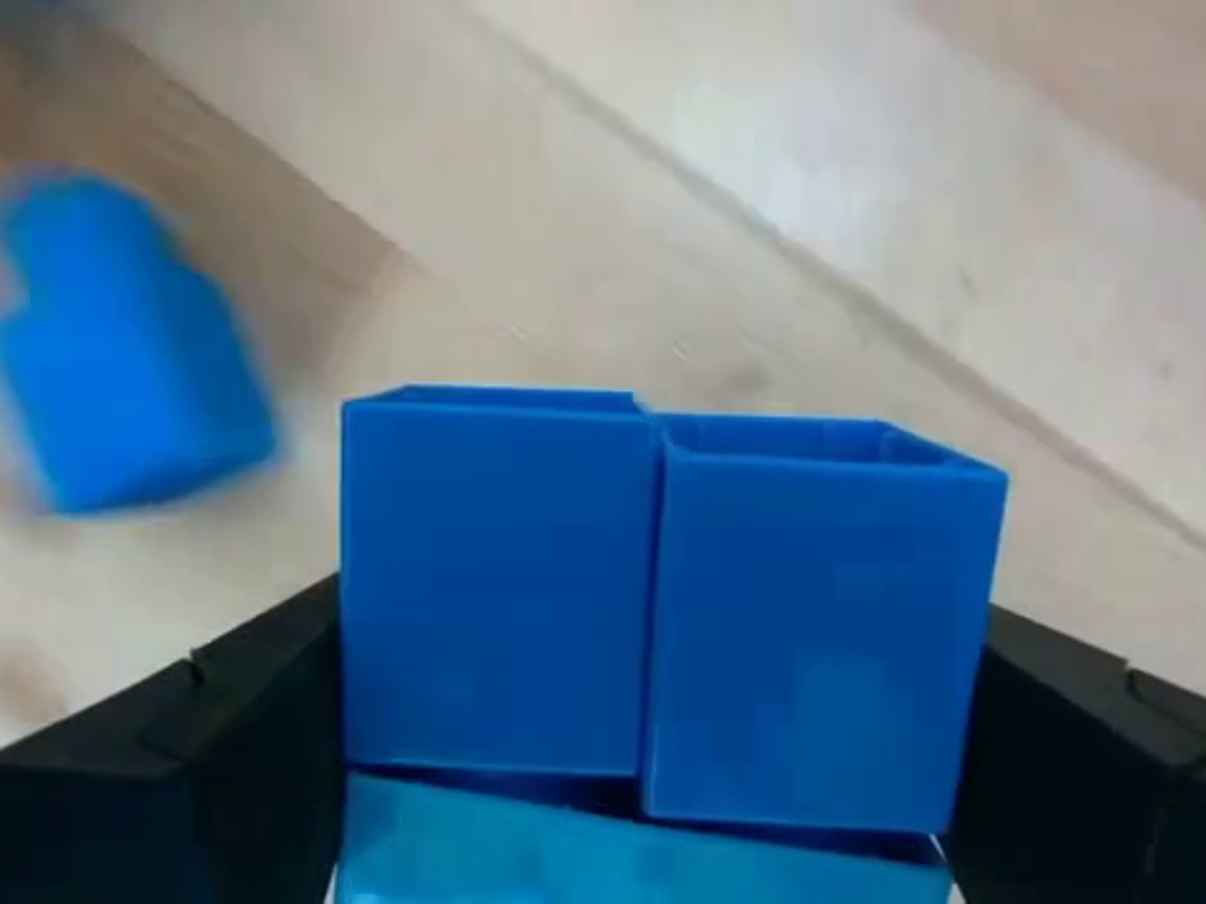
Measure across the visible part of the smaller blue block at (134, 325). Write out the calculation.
Actual size ~ 4.0 cm
Endpoints: (1, 382), (217, 291)
Apparent size = sqrt((217 - 1)**2 + (382 - 291)**2) = 234 px
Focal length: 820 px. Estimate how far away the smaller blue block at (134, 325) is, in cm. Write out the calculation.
Distance from the camera = focal length * actual size / apparent size = 820 * 4.0 / 234 = 14.0 cm
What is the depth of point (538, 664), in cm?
7.8
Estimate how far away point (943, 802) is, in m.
0.077
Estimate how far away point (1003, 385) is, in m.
0.142
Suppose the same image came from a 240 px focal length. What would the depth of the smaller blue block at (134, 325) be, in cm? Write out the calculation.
Distance from the camera = focal length * actual size / apparent size = 240 * 4.0 / 234 = 4.1 cm
